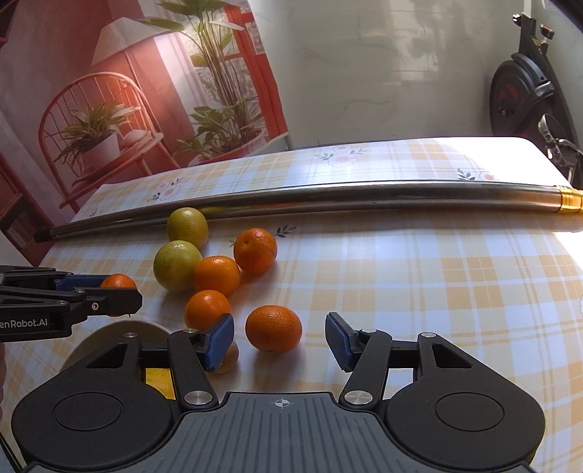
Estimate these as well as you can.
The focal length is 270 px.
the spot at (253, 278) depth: 243 mm.
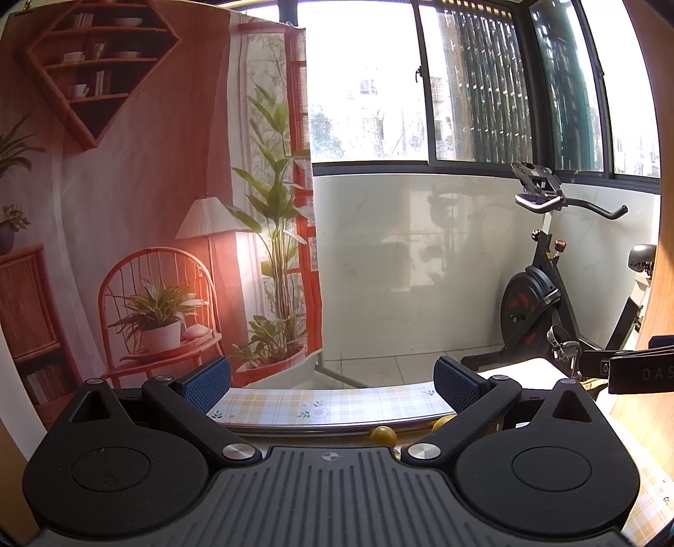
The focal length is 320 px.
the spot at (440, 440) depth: 64 mm.
